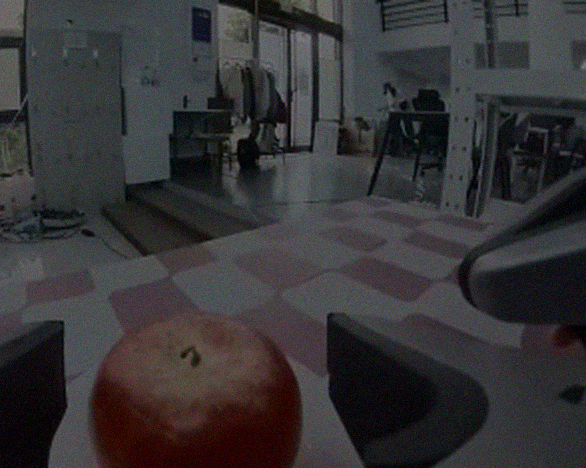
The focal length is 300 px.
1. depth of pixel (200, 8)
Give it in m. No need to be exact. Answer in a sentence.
The depth of pixel (200, 8) is 3.3 meters.
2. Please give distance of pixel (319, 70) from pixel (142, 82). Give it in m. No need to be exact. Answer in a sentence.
The estimated distance from pixel (142, 82) to pixel (319, 70) is 4.3 meters.
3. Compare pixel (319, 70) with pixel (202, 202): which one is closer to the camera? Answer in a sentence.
When pixel (319, 70) and pixel (202, 202) are compared by distance to the camera, the closer is pixel (202, 202).
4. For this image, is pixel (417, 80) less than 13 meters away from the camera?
yep
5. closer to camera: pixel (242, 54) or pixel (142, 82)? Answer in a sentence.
Out of pixel (242, 54) and pixel (142, 82), closest to the camera is pixel (142, 82).
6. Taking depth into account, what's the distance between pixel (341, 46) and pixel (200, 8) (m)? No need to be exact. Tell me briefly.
Straight-line distance, pixel (341, 46) to pixel (200, 8): 4.0 meters.
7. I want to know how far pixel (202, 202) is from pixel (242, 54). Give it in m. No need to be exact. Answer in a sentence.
The segment joining pixel (202, 202) and pixel (242, 54) has a length of 3.1 meters.
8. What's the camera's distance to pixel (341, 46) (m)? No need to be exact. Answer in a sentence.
Pixel (341, 46) sits 6.3 meters from the camera.
